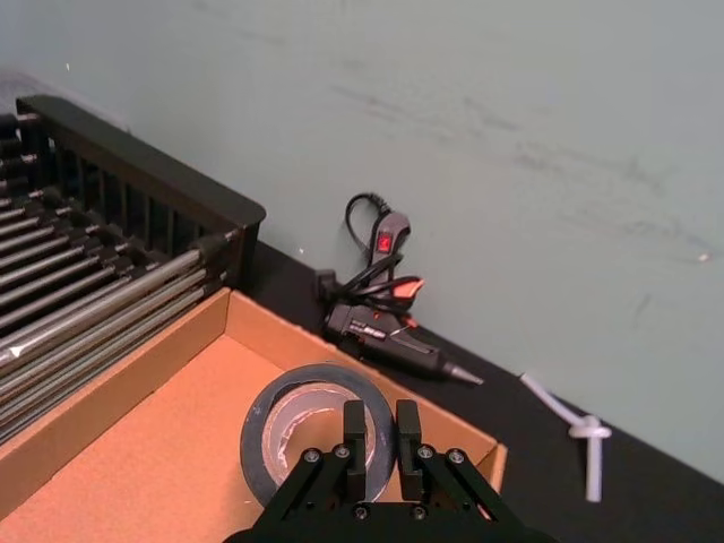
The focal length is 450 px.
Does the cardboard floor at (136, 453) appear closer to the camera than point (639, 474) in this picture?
Yep.
